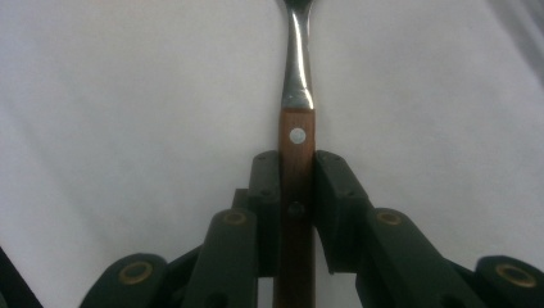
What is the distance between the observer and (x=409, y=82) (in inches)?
4.55

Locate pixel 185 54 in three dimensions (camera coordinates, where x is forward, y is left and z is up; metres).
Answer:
(0.115, 0.036, 0.041)

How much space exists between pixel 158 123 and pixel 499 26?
0.15 meters

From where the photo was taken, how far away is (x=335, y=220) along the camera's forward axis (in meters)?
0.07

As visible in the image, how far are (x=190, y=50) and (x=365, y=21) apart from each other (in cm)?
7.3

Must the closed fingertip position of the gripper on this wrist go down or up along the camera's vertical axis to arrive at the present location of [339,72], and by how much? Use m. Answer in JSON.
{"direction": "up", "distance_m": 0.040}

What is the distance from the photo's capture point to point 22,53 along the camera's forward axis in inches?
4.51

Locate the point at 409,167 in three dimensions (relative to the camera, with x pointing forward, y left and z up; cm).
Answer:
(11.6, -5.8, -0.6)

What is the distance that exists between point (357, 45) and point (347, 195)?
0.07 m

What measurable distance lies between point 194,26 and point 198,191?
69 millimetres

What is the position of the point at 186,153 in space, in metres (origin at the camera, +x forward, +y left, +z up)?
(0.116, 0.035, 0.000)

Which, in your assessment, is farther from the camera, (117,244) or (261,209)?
(117,244)

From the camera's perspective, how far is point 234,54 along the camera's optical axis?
0.378 ft

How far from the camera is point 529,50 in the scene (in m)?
0.12

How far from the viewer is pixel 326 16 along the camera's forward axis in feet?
0.38

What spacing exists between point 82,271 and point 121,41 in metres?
0.10

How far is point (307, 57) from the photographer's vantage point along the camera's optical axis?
0.363 ft

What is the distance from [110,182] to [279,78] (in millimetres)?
82

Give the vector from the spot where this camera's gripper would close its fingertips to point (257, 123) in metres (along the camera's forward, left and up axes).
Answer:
(0.003, 0.015, 0.019)

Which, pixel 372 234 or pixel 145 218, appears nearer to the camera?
pixel 372 234

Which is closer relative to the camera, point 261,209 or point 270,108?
point 261,209

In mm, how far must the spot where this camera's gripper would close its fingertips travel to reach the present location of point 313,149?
22

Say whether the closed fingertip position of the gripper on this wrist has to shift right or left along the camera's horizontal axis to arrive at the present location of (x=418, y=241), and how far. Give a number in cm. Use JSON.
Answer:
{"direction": "right", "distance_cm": 2.2}

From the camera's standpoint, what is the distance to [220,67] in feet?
0.38

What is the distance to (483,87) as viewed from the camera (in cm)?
11.5
